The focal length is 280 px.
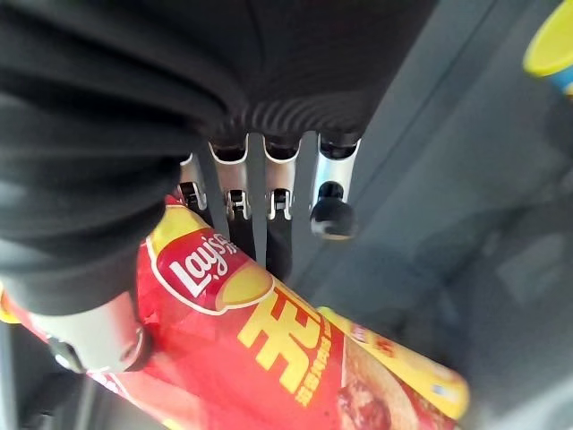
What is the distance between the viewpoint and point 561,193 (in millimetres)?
372

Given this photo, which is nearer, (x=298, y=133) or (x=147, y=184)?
(x=147, y=184)

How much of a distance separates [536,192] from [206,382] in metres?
0.50

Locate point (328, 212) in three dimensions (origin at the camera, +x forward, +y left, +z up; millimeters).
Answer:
(111, -22, 6)

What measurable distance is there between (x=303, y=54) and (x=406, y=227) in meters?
0.46

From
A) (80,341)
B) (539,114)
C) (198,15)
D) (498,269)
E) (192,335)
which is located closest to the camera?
(198,15)

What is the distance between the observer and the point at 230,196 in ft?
0.43

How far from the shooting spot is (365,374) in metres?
0.10

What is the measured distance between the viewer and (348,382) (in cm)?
9.6

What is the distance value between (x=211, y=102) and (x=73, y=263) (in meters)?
0.04

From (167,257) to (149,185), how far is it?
1.74 inches

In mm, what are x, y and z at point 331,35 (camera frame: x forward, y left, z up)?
(54, -11, 37)

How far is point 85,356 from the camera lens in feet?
0.23

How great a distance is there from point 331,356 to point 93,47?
0.337 feet

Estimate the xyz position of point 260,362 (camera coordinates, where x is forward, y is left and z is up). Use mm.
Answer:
(89, 4, -42)

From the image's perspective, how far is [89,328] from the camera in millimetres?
67

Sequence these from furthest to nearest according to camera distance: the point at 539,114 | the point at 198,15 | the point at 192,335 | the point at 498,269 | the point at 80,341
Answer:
the point at 498,269, the point at 539,114, the point at 192,335, the point at 80,341, the point at 198,15

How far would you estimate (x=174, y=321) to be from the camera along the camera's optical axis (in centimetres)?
8.9

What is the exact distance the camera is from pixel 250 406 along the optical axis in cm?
8.3

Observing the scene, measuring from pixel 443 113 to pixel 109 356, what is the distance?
0.49 m

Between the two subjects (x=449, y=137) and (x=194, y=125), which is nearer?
(x=194, y=125)

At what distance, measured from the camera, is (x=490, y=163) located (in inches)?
15.28

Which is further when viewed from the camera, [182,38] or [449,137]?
[449,137]
